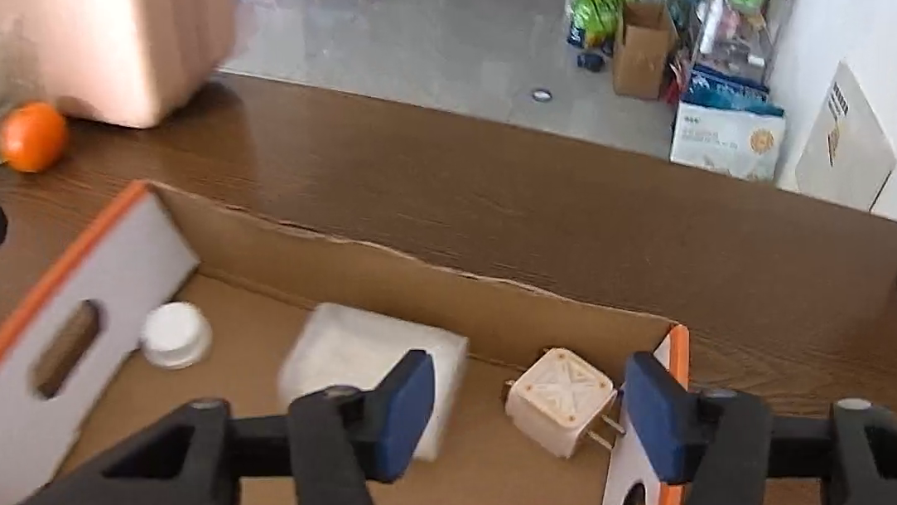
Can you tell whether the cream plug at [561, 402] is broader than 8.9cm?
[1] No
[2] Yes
1
